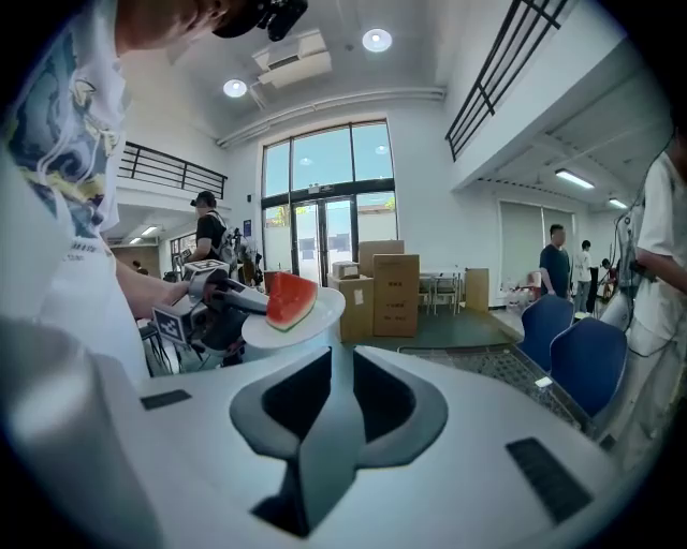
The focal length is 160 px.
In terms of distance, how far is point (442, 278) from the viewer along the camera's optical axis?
2.770 metres

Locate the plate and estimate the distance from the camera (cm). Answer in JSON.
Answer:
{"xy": [320, 311], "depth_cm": 21.2}

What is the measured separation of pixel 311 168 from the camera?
3.900m

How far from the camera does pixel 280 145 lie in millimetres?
4018

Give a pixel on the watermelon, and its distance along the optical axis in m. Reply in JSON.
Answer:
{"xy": [290, 299], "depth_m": 0.204}

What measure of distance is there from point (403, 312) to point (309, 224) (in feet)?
10.427

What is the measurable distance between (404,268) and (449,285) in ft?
5.347

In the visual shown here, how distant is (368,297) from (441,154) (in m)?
3.583

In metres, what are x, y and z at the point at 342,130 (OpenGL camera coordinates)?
(0.021, 3.788, -3.575)

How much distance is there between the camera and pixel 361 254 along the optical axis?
8.733 ft

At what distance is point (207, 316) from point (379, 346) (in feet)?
6.457

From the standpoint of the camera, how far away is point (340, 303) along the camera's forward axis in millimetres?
219

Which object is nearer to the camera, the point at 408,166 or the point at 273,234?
the point at 408,166

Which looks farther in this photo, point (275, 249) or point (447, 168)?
point (275, 249)

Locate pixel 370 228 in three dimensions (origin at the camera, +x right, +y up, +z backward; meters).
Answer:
(0.686, 0.990, -3.777)

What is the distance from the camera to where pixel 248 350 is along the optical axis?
177.1 cm

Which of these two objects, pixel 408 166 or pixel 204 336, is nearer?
pixel 204 336

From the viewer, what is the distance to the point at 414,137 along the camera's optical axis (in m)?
2.947

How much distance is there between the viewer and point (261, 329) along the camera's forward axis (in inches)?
7.59
